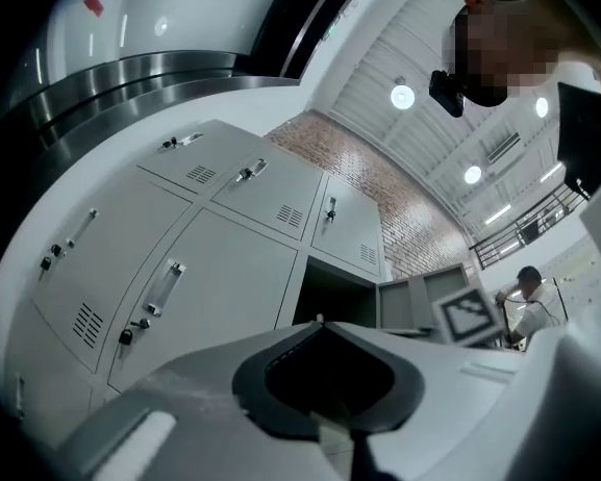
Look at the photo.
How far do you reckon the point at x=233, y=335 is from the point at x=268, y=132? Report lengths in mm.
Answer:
1599 millimeters.
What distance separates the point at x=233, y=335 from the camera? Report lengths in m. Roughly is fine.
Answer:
0.25 meters.
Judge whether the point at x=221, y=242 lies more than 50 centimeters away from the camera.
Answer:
No.
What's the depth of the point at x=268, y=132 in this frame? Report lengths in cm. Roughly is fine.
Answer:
131 centimeters.
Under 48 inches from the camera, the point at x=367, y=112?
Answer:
No.
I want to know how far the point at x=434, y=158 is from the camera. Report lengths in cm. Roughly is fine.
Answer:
261 centimeters.
